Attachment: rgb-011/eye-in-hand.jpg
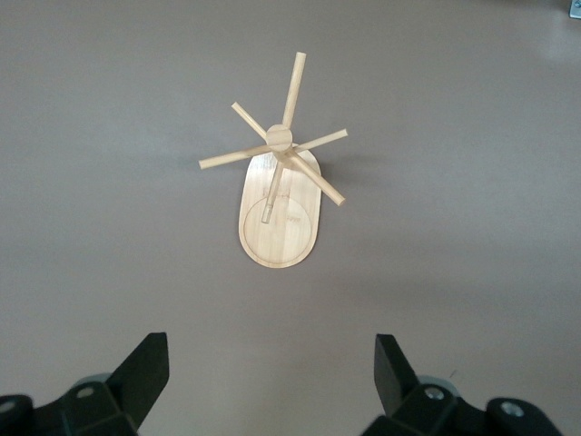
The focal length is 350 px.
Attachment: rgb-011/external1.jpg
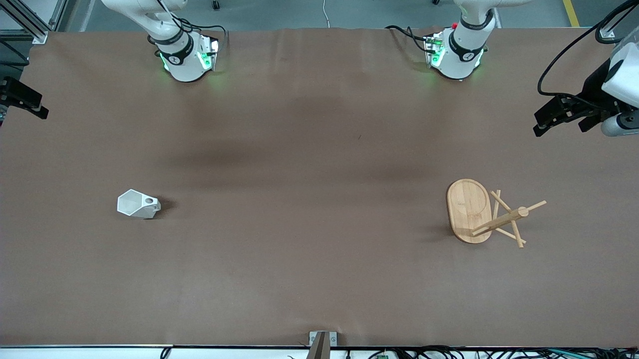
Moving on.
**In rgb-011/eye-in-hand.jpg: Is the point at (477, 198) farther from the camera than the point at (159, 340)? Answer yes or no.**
yes

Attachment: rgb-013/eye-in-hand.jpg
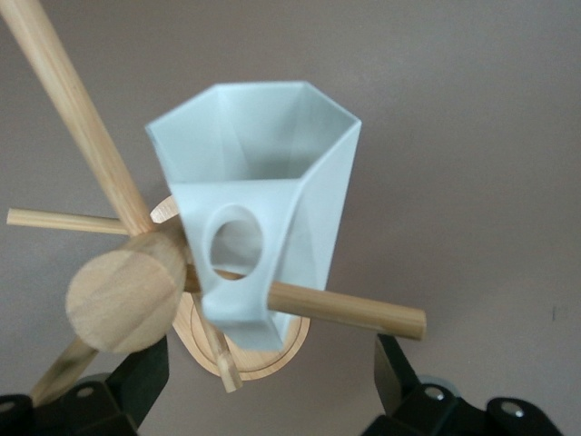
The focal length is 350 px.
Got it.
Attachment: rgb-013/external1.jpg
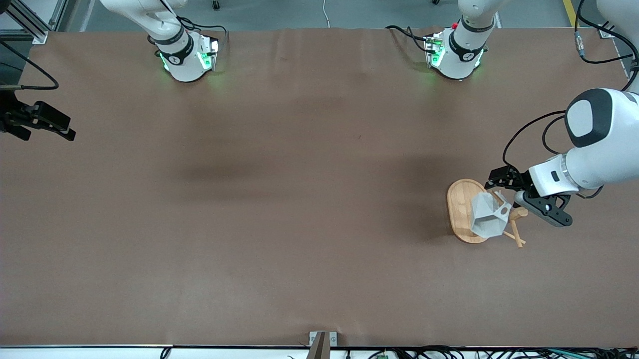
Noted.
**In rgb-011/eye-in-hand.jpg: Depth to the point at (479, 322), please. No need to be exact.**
I'd estimate 64 centimeters.

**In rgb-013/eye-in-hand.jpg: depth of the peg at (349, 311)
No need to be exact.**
11 centimeters from the camera.

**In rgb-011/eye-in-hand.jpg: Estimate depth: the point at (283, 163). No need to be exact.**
Depth: 46 centimeters.

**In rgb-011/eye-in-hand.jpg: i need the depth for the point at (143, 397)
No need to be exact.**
13 centimeters from the camera.

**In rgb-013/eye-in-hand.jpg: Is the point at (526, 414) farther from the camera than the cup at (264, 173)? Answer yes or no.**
no

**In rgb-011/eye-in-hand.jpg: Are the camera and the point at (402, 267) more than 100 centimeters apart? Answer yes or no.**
no

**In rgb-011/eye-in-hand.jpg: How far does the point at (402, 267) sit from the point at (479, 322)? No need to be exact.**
Around 18 centimeters.

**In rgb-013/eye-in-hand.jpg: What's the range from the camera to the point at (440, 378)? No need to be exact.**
Somewhere near 45 centimeters.

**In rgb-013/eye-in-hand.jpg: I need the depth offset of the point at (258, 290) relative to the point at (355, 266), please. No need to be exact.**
Roughly -30 centimeters.

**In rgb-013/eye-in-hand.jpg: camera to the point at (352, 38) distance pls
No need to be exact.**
The depth is 39 centimeters.

